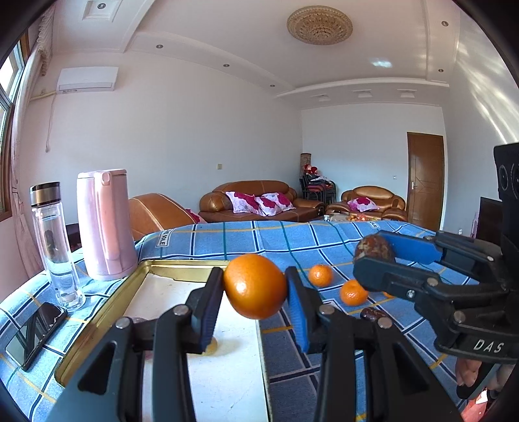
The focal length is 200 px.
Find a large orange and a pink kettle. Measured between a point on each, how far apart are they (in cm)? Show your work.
Large orange: at (255, 284), depth ≈ 9.7 cm
Pink kettle: at (103, 211), depth ≈ 26.5 cm
Offset in the image plane ≈ 25.9 cm
Depth offset = 26.5 - 9.7 = 16.8 cm
Straight-line distance = sqrt(offset in the image plane^2 + depth offset^2) = sqrt(25.9^2 + 16.8^2) = 30.9 cm
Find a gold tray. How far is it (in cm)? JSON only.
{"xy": [190, 270], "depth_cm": 33.4}
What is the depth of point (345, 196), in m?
3.719
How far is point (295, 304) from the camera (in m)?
0.087
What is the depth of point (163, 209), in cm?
128.5
